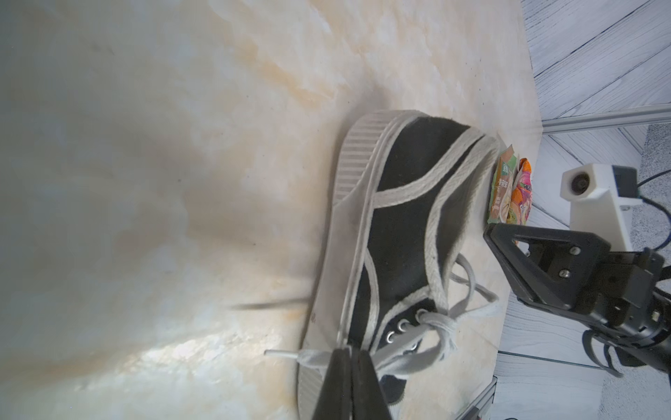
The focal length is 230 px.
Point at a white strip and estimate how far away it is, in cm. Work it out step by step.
Position in the image: (395, 196)
Opposite edges: (378, 207), (483, 135)
Apparent size = √((483 − 378)² + (207 − 135)²) = 127 px
Real size ≈ 7.2 cm
Depth = focal length × real size ÷ apparent size = 230 × 7.2 ÷ 127 = 13.0 cm
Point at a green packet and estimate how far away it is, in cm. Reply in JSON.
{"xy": [504, 175], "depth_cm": 40.5}
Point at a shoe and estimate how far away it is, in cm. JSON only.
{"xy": [416, 162], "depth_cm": 12.9}
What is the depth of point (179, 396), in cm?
11.1
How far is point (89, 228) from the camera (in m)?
0.08
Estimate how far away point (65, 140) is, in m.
0.08
